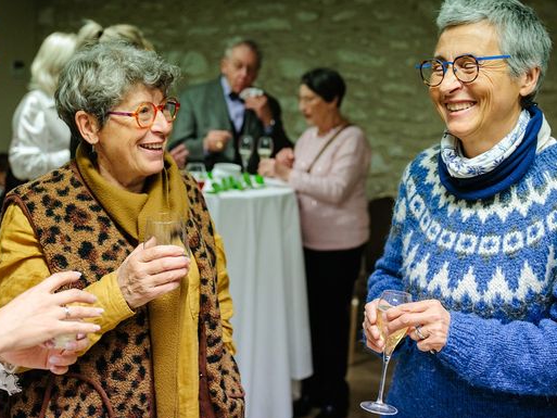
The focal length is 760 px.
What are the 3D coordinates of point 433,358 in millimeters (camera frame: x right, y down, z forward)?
(349, 337, 1693)

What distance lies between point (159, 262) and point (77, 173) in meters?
0.42

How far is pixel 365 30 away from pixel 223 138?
219 centimetres

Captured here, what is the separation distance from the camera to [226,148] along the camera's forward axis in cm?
462

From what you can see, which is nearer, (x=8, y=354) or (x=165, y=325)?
(x=8, y=354)

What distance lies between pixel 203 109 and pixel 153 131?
9.63 feet

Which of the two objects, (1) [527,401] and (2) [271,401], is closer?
(1) [527,401]

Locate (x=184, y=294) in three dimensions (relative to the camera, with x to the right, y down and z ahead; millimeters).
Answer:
(-227, 206, 1814)

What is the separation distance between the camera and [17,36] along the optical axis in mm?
7511

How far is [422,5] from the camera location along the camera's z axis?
589cm

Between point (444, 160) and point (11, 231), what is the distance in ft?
3.26

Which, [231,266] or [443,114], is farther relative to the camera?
[231,266]

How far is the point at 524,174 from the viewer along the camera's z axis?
159 centimetres

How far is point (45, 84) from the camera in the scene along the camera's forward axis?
157 inches

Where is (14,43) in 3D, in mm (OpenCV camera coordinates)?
(-2592, -1620, 7490)

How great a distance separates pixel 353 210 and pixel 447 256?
2.57 meters

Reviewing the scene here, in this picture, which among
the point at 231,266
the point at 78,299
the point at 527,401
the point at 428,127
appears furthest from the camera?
the point at 428,127

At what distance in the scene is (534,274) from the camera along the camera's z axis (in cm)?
153

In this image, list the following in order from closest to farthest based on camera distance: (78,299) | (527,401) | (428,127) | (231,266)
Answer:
(78,299)
(527,401)
(231,266)
(428,127)

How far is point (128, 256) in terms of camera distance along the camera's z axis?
5.34 ft

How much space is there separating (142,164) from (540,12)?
177 inches

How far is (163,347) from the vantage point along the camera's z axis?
1762 millimetres

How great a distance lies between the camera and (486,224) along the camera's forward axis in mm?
1595
